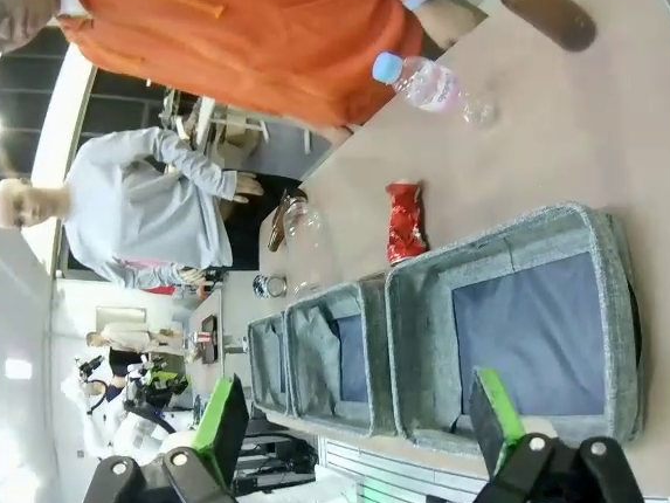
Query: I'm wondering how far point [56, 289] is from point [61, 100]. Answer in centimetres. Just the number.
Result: 270.9
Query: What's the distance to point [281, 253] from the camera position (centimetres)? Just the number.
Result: 112.7
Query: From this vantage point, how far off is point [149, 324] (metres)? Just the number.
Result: 5.362
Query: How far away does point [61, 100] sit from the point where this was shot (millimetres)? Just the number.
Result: 4913
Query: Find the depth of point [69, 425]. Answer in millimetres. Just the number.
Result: 4409
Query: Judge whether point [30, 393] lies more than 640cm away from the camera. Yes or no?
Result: no
